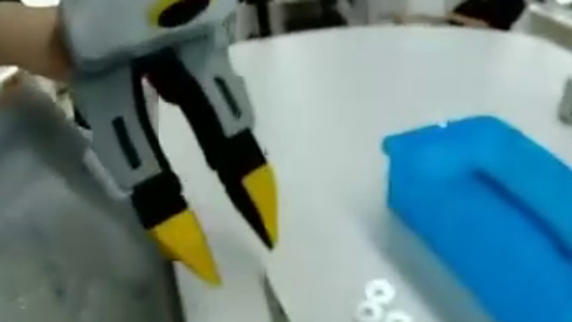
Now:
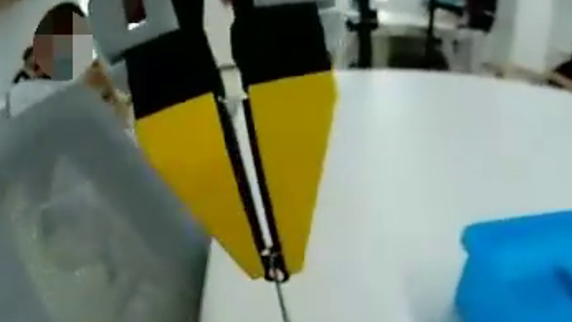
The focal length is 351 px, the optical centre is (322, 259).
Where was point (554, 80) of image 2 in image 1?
[454, 20]
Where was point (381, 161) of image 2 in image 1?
[299, 110]
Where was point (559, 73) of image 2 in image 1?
[459, 13]
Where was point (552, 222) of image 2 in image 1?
[458, 127]
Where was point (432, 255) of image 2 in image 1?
[361, 174]
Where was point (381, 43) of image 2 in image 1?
[277, 11]
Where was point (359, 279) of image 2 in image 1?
[304, 204]
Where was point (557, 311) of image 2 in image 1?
[480, 199]
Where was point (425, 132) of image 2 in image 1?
[335, 81]
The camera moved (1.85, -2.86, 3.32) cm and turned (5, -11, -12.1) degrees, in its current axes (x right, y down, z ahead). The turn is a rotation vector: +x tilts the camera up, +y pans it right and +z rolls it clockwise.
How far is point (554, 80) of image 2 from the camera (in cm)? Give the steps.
Match in image 1: (454, 20)
Lens distortion: too large to triangulate
Estimated depth ≈ 144.8 cm
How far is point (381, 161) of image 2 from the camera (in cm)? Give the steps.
Match in image 1: (299, 110)
Lens distortion: too large to triangulate
Estimated depth ≈ 34.2 cm
